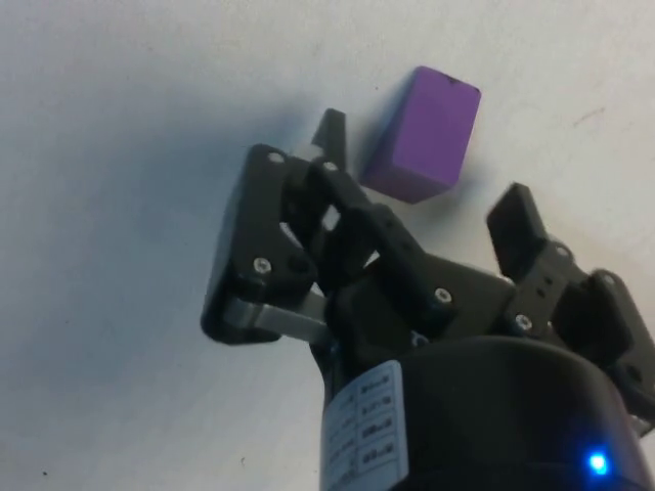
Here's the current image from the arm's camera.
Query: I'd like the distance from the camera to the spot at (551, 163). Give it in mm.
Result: 275 millimeters.
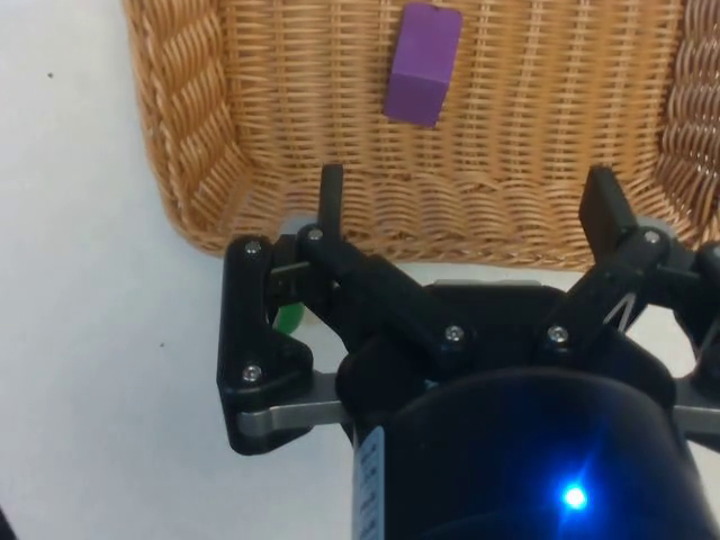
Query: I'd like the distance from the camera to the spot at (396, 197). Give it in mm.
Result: 386 millimeters.
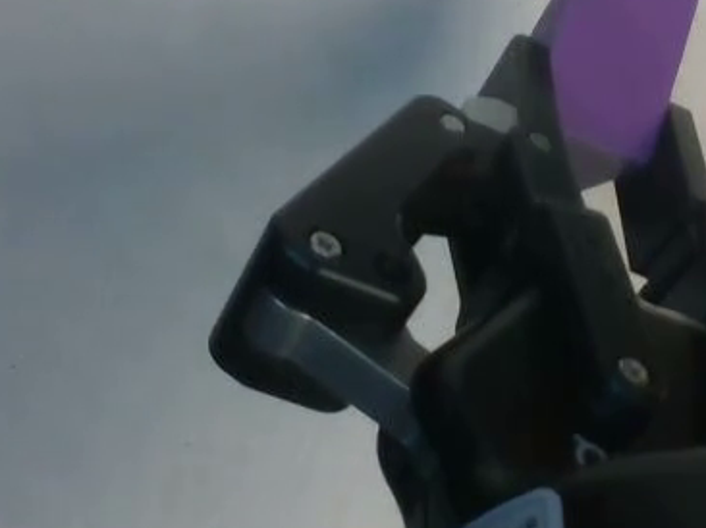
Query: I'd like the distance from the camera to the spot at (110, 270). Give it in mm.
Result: 370 millimeters.
